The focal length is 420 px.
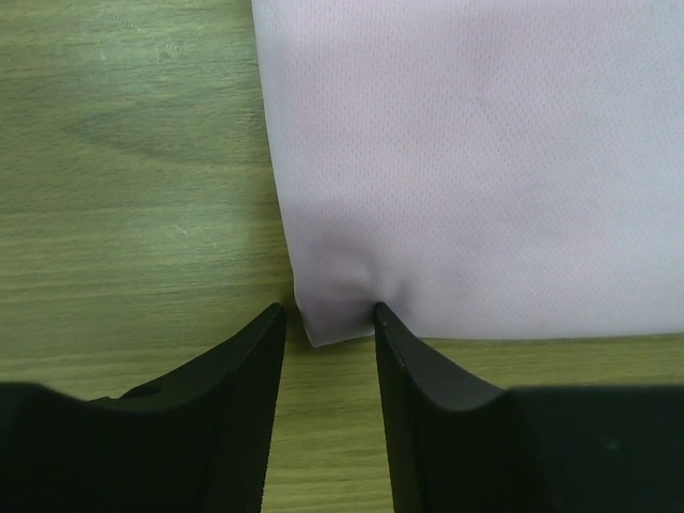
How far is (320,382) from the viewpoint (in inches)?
6.56

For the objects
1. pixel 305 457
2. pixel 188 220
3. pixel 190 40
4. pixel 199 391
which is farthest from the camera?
pixel 305 457

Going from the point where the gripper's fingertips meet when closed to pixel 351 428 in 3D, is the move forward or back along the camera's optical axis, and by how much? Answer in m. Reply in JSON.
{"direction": "forward", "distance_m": 0.028}

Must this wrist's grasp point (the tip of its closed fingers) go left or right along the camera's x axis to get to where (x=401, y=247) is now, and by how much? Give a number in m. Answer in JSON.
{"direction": "right", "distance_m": 0.025}

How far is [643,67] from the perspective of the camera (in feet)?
0.395

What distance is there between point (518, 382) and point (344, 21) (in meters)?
0.148

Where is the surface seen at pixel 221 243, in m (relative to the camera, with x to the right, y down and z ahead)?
(-0.042, -0.006, 0.142)

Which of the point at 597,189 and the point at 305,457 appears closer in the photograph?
the point at 597,189

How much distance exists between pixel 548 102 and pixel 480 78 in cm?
2.2

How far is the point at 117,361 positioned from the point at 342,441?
0.097 meters

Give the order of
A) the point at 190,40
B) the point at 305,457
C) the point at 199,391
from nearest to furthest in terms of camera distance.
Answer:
the point at 199,391, the point at 190,40, the point at 305,457

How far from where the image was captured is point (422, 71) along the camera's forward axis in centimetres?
11.9

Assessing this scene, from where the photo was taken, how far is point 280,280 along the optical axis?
0.486ft

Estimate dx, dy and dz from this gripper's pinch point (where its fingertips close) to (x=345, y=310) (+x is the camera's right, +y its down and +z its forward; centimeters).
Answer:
(0.7, -0.1, 0.1)

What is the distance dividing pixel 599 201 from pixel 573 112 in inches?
1.20

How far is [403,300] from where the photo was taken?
0.150m

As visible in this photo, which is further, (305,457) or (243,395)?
(305,457)

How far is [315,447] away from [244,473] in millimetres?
97

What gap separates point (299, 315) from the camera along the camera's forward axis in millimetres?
154

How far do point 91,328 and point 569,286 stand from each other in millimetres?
172

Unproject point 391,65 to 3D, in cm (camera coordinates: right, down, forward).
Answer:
(1.3, -5.6, 11.8)

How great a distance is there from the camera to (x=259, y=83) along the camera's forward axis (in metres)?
0.123

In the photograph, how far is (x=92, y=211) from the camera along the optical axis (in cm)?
13.5

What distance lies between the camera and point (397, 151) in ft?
0.418

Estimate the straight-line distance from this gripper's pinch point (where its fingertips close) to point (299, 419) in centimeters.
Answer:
5.4

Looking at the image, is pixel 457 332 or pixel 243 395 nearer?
pixel 243 395

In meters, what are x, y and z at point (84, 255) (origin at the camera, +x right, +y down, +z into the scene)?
(-0.088, -0.002, 0.141)
